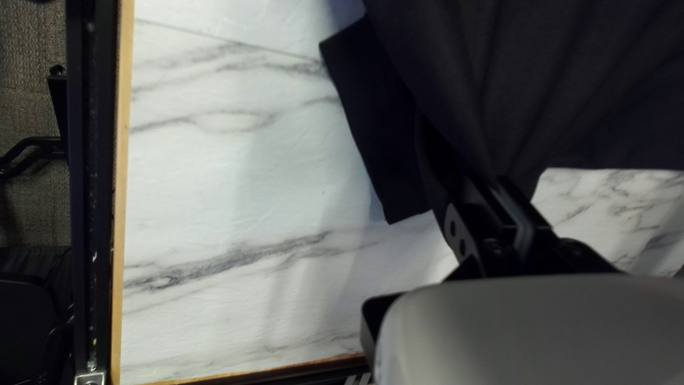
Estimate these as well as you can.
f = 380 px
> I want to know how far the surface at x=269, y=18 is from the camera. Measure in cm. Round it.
20
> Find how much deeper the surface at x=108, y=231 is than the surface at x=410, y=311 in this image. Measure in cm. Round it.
16
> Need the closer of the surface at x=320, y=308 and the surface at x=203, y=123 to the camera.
surface at x=203, y=123
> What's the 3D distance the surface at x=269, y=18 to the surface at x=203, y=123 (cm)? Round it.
7
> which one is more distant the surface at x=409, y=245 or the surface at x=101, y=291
surface at x=409, y=245
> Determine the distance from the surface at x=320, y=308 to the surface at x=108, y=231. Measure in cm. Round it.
19
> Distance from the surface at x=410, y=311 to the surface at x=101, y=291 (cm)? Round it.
25
